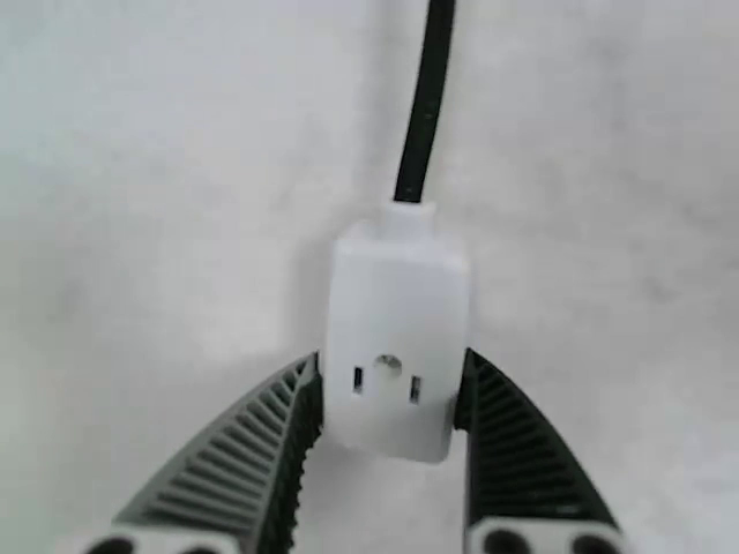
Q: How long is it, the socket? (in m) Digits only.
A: 0.056
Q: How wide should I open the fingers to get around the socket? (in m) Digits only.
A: 0.029
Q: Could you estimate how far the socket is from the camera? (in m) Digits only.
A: 0.109
